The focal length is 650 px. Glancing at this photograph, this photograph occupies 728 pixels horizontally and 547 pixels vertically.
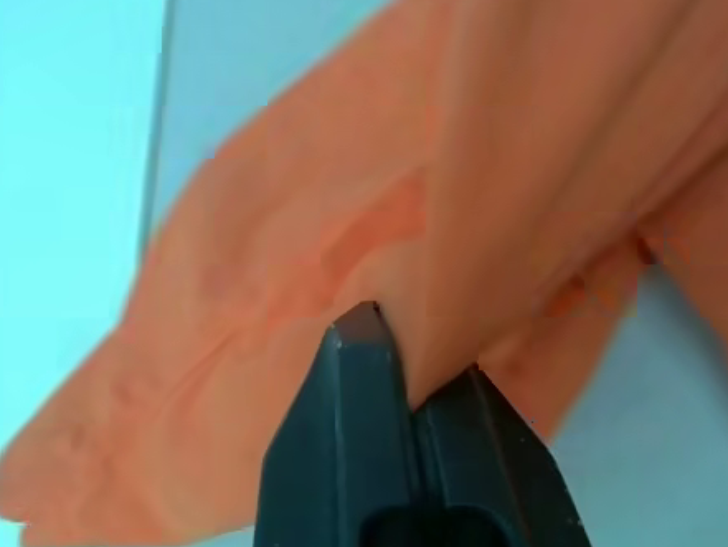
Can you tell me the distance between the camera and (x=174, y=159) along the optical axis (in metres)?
0.281

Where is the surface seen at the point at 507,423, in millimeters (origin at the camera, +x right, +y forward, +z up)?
(15, 70, -16)

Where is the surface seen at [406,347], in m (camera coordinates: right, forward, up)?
(0.005, 0.074, -0.008)

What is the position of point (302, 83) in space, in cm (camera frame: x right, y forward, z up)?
(-2.0, 21.0, 6.1)

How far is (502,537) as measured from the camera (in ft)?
0.194

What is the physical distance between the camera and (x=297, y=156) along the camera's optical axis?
201 mm

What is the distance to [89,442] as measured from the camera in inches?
7.80

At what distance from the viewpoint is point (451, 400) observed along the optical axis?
0.070 metres

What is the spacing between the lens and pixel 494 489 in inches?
2.43

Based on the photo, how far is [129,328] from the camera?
8.05 inches

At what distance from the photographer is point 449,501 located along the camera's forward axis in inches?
2.37

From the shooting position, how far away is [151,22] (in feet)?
1.004
